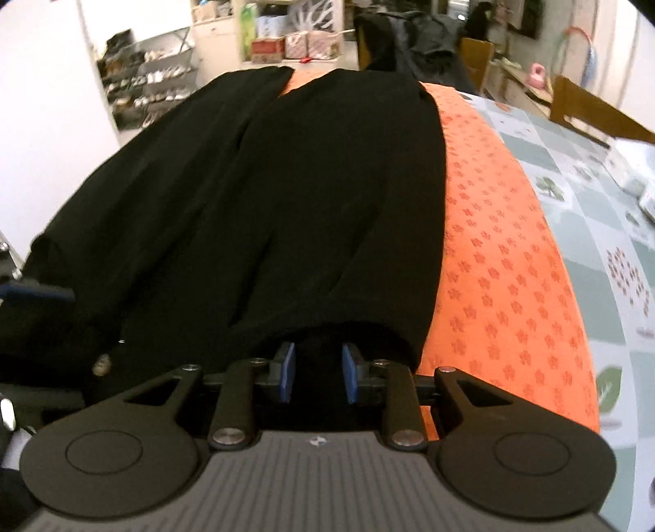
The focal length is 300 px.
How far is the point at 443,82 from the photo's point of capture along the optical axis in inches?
26.90

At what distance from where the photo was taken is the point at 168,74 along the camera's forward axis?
2002 millimetres

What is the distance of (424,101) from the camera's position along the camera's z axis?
17.06 inches

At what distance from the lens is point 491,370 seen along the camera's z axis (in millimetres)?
180

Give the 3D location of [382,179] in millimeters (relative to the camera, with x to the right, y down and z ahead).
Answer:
(62, -95, 285)

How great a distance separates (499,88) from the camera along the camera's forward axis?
2.774 m

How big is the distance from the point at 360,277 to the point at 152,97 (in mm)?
3086

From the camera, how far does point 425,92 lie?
0.458 m

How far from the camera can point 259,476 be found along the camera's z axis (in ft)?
0.142

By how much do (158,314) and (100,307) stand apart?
0.186 ft

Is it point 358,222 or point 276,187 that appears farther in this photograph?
point 276,187

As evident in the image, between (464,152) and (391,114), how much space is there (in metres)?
0.122

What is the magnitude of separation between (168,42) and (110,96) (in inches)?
36.44

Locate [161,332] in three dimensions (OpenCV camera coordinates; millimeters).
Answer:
(-108, 39, 184)

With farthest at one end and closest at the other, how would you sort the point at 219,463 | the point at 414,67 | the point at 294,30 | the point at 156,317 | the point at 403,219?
the point at 294,30, the point at 414,67, the point at 403,219, the point at 156,317, the point at 219,463

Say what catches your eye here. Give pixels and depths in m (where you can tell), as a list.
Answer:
- patterned grey-green cover (605, 228)
- orange cloth (503, 262): 0.239 m

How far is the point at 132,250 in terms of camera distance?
235 mm

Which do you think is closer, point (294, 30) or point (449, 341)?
point (449, 341)
